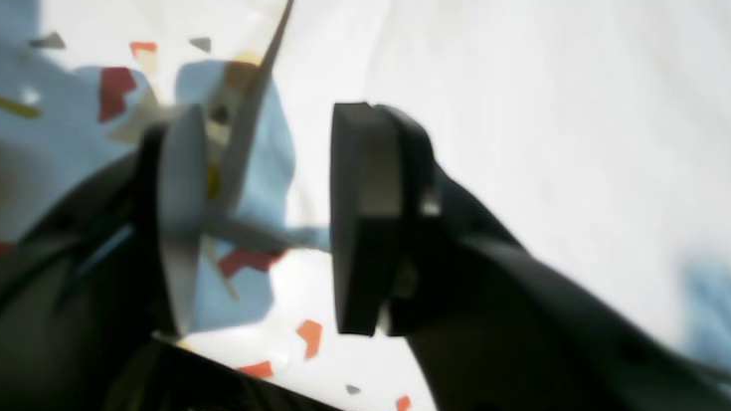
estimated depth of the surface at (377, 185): 0.089 m
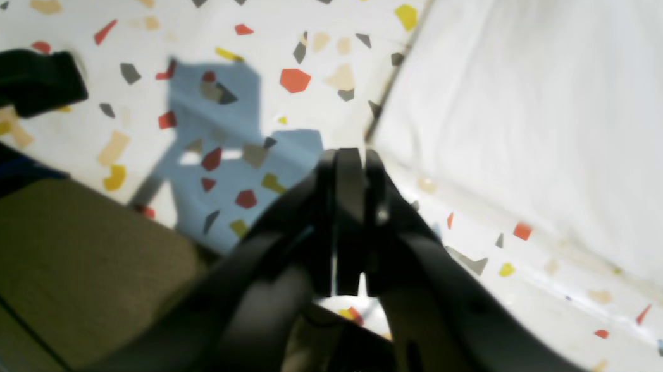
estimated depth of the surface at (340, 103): 0.173 m
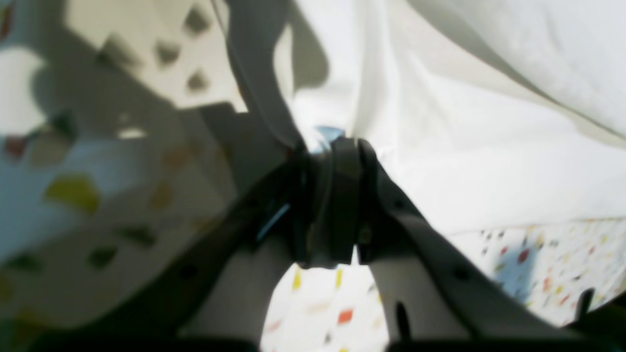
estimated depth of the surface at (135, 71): 0.090 m
